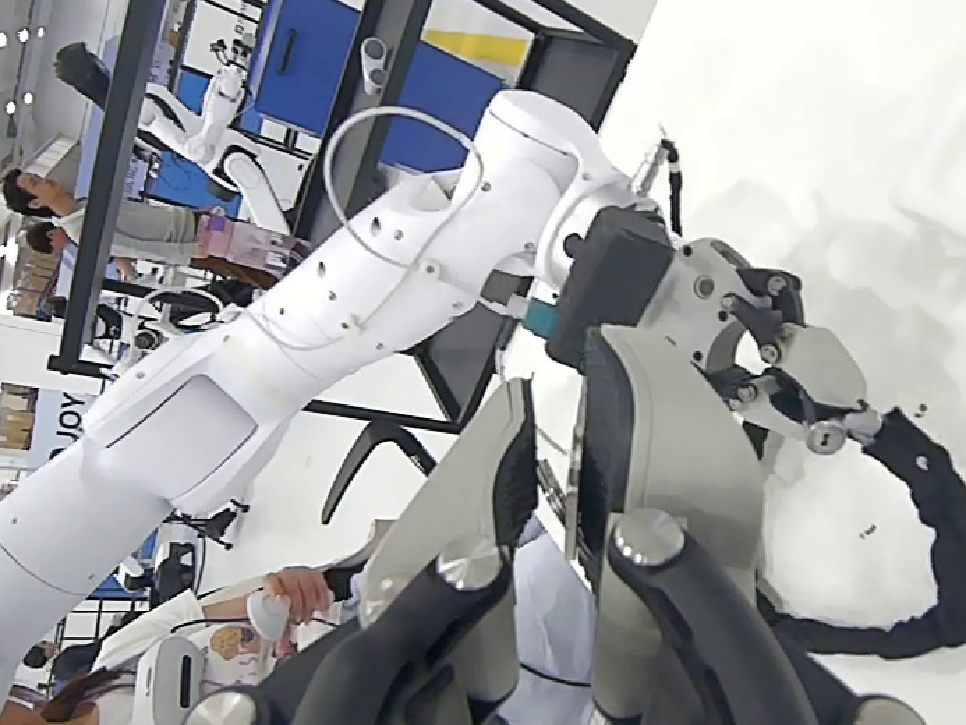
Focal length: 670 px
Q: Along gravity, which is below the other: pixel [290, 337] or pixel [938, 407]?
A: pixel [938, 407]
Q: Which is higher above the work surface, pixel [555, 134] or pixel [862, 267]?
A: pixel [555, 134]
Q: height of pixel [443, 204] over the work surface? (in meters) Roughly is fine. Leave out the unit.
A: 0.25
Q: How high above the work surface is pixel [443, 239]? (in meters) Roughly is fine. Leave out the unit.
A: 0.24
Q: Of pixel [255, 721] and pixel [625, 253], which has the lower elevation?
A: pixel [625, 253]
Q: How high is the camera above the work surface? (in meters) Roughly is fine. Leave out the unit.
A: 0.40
